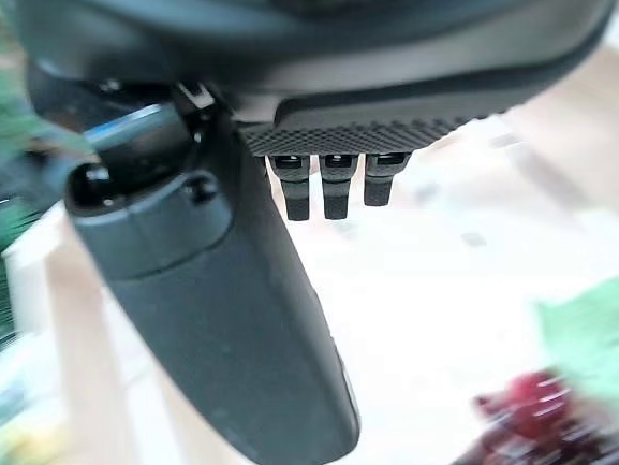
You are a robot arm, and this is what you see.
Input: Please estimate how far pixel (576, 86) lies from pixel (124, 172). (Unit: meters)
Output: 0.245 meters or so.
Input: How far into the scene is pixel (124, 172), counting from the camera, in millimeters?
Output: The depth is 53 millimeters.
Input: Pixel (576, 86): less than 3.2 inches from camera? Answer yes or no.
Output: No.
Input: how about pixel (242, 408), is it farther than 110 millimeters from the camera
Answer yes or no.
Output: No.
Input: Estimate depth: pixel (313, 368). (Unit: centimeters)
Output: That's 7.4 centimeters.
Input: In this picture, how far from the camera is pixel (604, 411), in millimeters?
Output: Roughly 152 millimeters.
